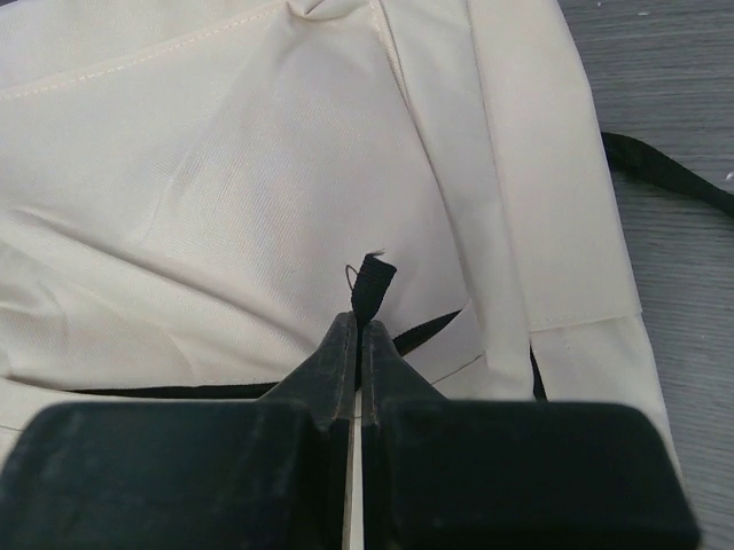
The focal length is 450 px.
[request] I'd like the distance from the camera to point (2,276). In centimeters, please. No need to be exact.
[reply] Approximately 20 cm
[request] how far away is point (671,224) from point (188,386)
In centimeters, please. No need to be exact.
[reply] Approximately 23 cm
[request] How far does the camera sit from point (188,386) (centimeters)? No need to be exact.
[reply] Approximately 19 cm
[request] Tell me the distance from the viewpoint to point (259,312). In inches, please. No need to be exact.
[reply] Approximately 7 in
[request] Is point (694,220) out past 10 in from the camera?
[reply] No
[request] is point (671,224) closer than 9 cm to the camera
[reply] No
